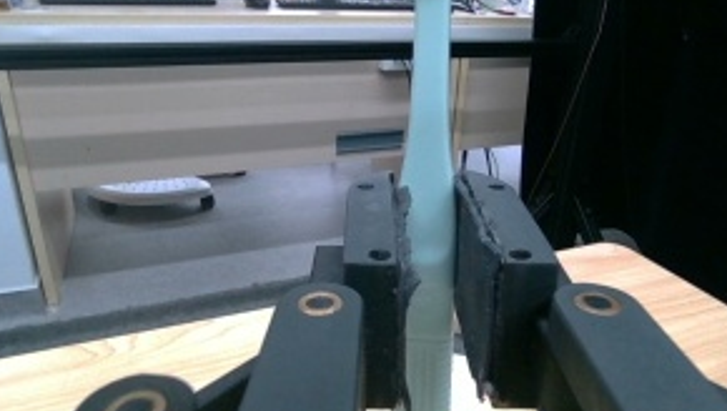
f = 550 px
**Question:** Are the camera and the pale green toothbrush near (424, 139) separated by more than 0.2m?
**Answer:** nope

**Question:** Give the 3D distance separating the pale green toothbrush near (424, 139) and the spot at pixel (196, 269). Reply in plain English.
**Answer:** The real-world distance between the pale green toothbrush near (424, 139) and the spot at pixel (196, 269) is approximately 1.66m.

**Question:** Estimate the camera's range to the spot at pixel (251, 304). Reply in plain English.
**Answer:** The photo places the spot at pixel (251, 304) at a depth of 1.50m.

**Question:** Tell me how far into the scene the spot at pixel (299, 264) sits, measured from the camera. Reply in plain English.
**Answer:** From where the picture was taken, the spot at pixel (299, 264) is about 1.71m away.

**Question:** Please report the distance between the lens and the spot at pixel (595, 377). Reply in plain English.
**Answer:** Judging by eye, the spot at pixel (595, 377) is 0.06m from the camera.

